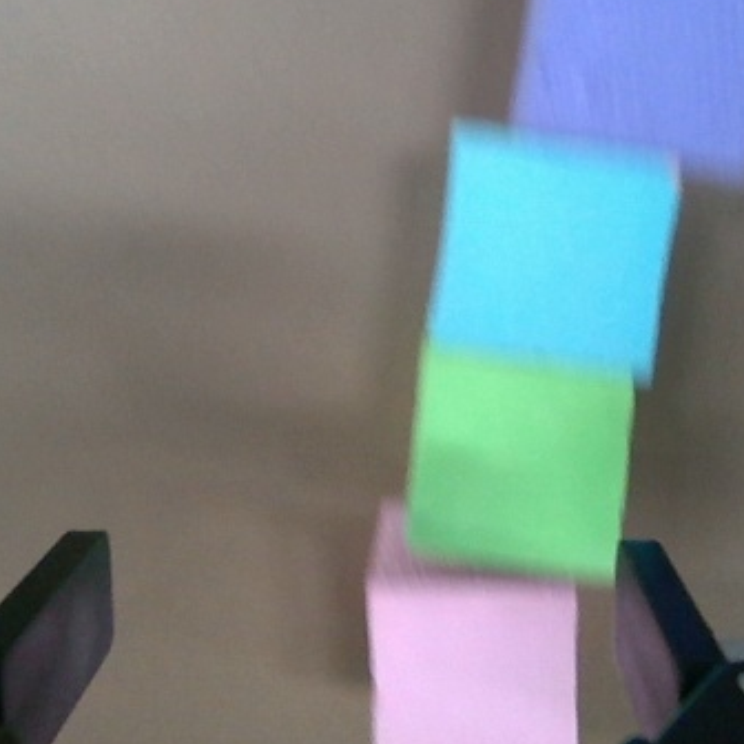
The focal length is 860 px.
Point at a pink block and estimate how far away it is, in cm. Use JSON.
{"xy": [477, 676], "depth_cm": 22.9}
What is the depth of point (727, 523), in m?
0.290
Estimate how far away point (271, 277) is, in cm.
29.0
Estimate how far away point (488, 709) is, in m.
0.229
